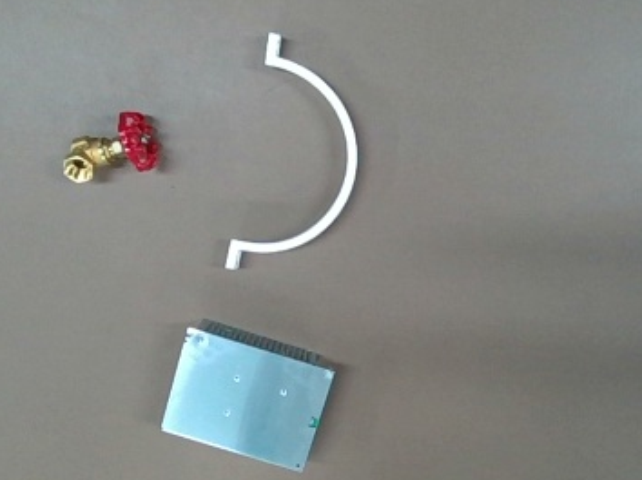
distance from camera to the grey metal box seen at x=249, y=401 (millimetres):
599
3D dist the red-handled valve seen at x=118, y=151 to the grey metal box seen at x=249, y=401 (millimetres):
239
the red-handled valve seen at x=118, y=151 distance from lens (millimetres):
588
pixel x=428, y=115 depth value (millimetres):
598
